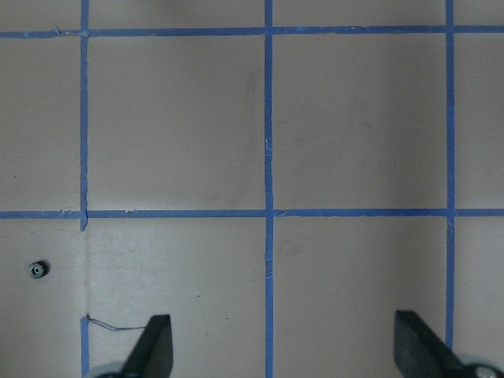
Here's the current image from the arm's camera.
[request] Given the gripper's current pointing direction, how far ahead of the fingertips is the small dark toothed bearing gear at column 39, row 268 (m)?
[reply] Around 0.313 metres.
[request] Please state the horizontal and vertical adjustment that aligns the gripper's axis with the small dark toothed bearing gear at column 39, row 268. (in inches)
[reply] Left: 11.6 inches; down: 3.2 inches.
